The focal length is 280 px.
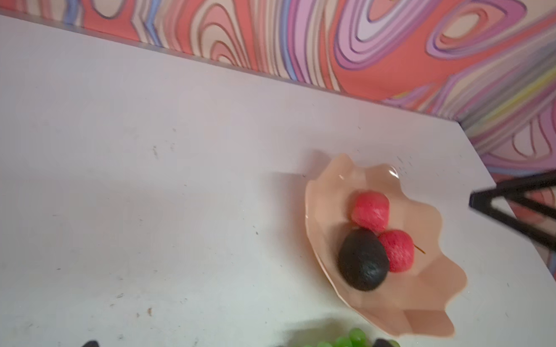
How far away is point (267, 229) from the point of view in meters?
0.402

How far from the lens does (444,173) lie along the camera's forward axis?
700 mm

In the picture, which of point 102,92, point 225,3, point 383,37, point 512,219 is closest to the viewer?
point 512,219

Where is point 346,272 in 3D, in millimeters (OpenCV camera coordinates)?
(87, 124, 382)

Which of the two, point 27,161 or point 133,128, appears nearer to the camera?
point 27,161

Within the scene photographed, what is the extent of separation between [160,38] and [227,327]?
0.480 metres

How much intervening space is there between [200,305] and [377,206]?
0.926 ft

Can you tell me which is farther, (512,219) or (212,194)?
(212,194)

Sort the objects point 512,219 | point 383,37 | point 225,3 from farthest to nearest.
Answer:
point 383,37 > point 225,3 > point 512,219

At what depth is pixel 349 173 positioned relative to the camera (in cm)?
47.0

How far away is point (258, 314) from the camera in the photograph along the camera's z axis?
0.330m

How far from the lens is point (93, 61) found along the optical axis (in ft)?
1.362

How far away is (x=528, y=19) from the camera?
71.2 cm

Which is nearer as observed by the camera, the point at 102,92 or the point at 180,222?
the point at 180,222

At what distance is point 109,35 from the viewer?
1.565ft

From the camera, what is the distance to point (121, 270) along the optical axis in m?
0.282

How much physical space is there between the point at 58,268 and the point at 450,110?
3.206ft

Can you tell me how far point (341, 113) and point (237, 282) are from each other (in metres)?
0.436

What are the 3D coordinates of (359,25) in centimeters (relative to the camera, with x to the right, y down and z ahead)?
(15.3, -26.9, 61.4)

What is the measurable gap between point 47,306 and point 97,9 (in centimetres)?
44.1

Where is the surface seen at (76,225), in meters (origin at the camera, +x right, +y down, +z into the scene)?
(-0.228, 0.055, 0.284)

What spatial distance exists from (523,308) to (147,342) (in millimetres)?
649

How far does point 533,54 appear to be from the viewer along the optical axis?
0.793 metres
